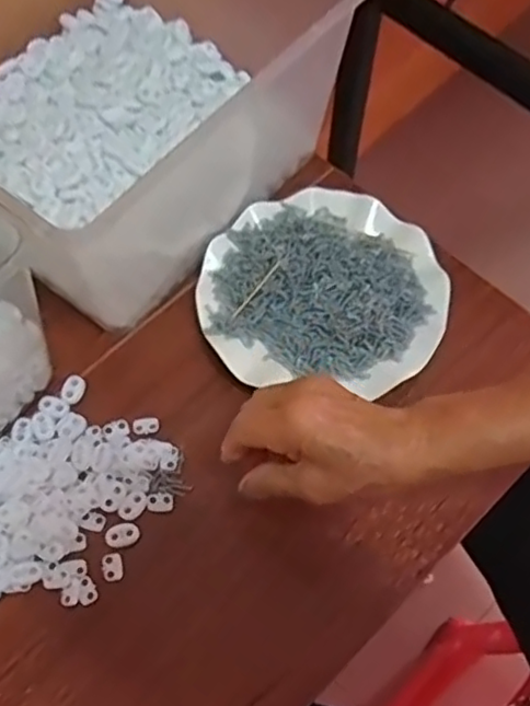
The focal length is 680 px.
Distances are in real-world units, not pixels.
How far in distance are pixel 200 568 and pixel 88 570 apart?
76 millimetres

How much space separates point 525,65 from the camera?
2.398 feet

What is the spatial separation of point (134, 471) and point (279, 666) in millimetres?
168

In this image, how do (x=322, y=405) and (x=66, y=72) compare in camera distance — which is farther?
(x=66, y=72)

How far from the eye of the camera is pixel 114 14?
695 millimetres

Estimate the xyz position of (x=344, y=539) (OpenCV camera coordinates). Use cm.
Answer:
(5.5, 13.1, 46.0)

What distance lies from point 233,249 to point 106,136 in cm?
13.3

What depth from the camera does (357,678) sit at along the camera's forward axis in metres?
0.887

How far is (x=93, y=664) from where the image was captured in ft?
1.355

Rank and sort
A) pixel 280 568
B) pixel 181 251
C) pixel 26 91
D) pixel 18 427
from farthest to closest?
pixel 26 91
pixel 181 251
pixel 18 427
pixel 280 568

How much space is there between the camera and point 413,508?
480 mm

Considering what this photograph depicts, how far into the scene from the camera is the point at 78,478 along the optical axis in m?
0.471

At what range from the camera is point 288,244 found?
21.90 inches

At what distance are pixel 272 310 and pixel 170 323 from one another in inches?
3.14

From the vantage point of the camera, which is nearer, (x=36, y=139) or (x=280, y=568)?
(x=280, y=568)

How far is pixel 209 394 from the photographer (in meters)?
0.515

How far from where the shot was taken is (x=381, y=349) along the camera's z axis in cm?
51.7

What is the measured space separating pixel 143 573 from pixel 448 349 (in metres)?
0.280

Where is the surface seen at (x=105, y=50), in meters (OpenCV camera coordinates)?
(-0.136, -0.247, 0.648)

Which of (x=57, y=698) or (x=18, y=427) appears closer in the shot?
(x=57, y=698)

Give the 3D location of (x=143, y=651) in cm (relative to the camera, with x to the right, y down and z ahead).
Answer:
(-8.0, 19.6, 41.8)

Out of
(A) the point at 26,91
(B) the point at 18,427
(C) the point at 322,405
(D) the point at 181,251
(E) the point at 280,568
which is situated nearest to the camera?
(C) the point at 322,405

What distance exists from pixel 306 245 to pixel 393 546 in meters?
0.243
